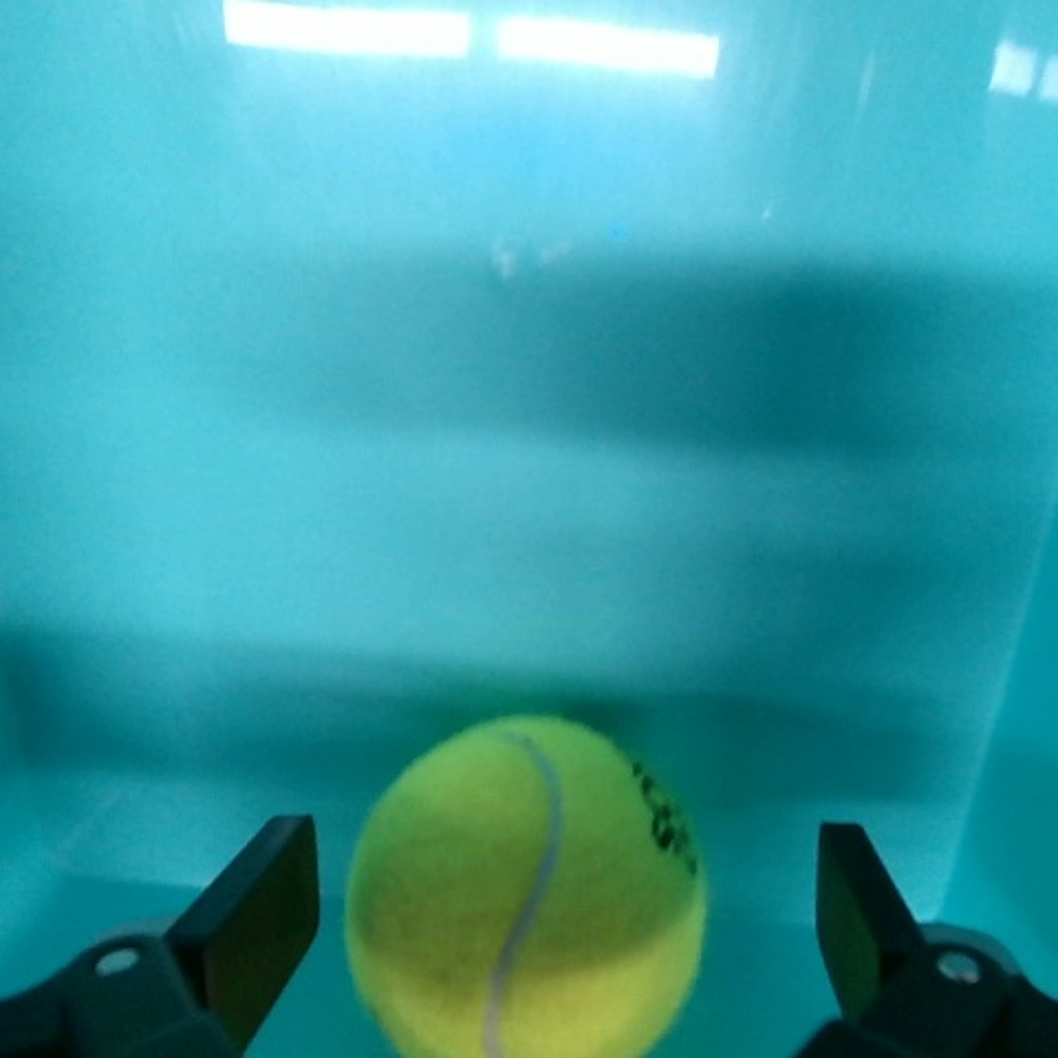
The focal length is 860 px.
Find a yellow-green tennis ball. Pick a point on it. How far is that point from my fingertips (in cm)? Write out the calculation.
Where the fingertips would meet: pixel (575, 843), depth ~ 16.4 cm
Yellow-green tennis ball: pixel (525, 891), depth ~ 14.2 cm
Ahead = object depth - fingertip depth = 14.2 - 16.4 = -2.2 cm
Right of the fingertips ~ -0.7 cm
Down from the fingertips ~ 0.0 cm
Distance = sqrt(ahead**2 + right**2 + down**2) = sqrt((-2.2)**2 + (-0.7)**2 + 0.0**2) = 2.3 cm
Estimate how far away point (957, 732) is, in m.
0.19
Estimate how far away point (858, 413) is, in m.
0.16
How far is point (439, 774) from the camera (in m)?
0.15
